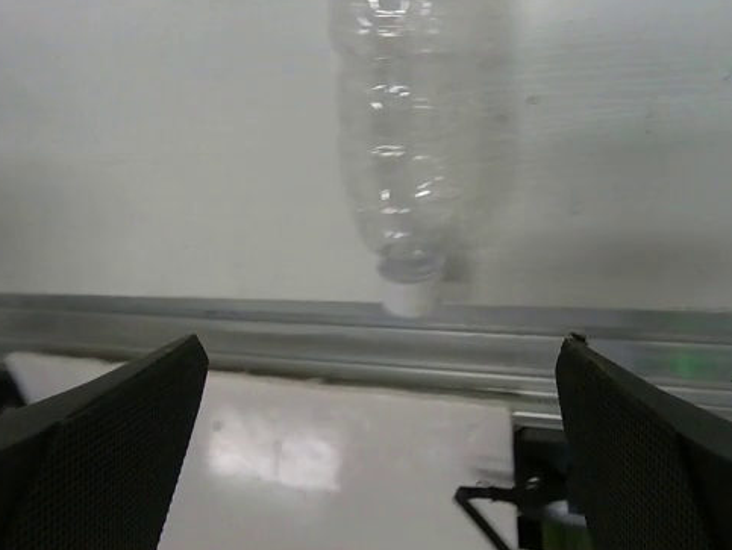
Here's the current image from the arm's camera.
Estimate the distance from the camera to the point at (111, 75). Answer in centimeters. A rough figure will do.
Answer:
Roughly 34 cm.
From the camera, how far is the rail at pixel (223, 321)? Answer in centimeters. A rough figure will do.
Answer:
Roughly 40 cm.
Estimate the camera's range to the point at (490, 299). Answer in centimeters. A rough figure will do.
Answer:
Roughly 31 cm.
